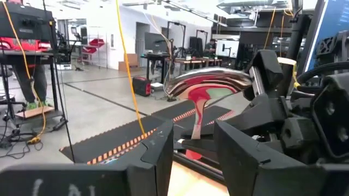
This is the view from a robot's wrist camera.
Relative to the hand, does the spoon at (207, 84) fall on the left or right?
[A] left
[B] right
[B] right
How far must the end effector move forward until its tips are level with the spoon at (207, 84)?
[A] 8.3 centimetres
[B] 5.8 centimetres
[B] 5.8 centimetres
